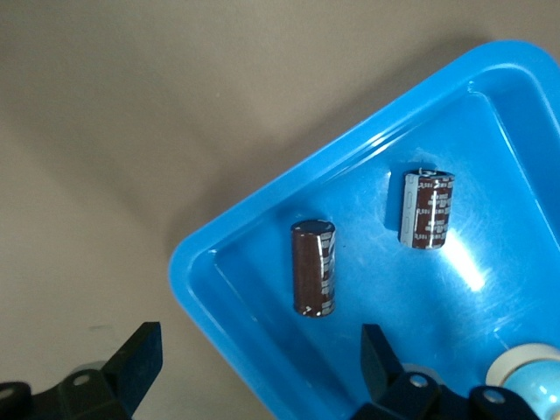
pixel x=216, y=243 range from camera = 217 millimetres
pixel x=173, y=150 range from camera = 232 millimetres
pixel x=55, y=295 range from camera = 270 millimetres
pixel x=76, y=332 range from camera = 279 millimetres
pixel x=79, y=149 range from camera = 235 millimetres
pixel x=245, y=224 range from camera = 211 millimetres
